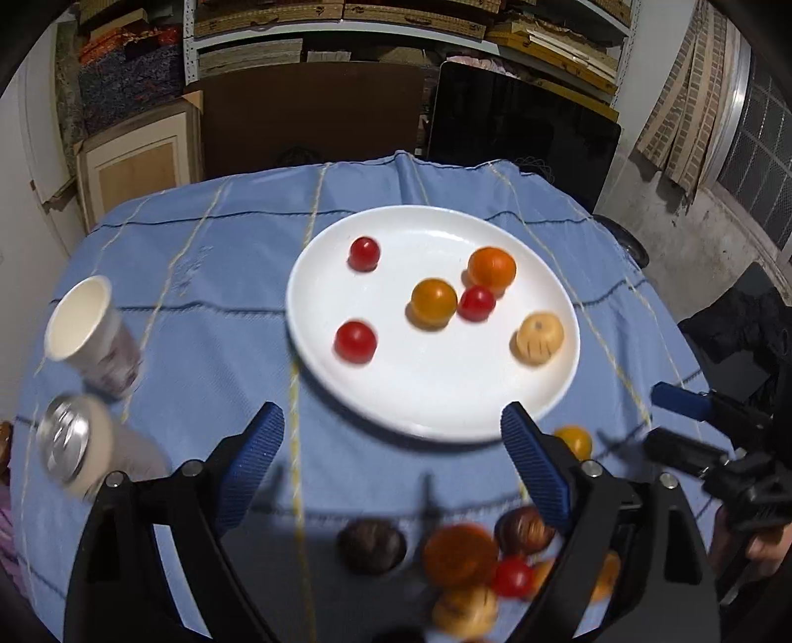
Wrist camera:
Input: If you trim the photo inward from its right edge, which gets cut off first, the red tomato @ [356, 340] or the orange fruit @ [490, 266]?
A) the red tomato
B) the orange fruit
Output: B
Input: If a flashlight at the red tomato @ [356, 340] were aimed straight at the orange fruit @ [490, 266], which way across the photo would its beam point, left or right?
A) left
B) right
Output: B
